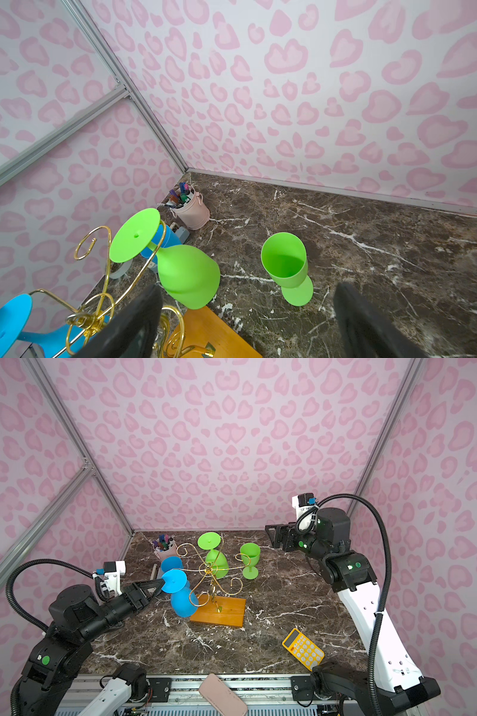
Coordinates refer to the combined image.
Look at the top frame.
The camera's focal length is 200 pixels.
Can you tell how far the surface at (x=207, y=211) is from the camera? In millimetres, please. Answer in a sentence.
The depth is 716 millimetres.
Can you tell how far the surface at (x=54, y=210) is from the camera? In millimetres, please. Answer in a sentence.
The depth is 645 millimetres.
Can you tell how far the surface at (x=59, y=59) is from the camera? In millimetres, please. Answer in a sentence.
The depth is 610 millimetres.
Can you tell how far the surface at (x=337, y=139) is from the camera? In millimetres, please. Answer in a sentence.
The depth is 516 millimetres.
